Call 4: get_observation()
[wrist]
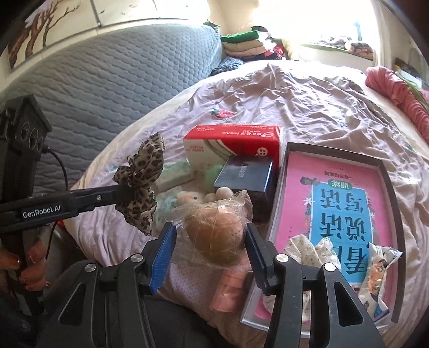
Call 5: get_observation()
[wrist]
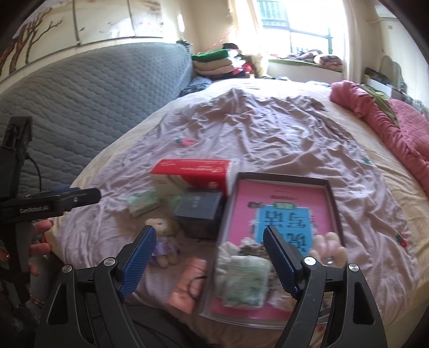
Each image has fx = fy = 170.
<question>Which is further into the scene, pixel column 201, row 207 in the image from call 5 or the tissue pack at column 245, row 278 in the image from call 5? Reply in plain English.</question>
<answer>The farther one is pixel column 201, row 207 in the image from call 5.</answer>
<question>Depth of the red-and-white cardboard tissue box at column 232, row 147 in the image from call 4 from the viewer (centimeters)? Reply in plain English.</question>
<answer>Looks like 26.3 centimetres.</answer>
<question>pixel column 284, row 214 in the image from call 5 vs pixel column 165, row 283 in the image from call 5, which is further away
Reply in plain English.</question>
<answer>Pixel column 284, row 214 in the image from call 5 is deeper.</answer>
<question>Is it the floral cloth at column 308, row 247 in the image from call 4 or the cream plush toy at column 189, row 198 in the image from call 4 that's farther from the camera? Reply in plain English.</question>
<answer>It would be the cream plush toy.</answer>
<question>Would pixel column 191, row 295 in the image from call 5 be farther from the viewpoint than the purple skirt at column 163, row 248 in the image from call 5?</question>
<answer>No.</answer>
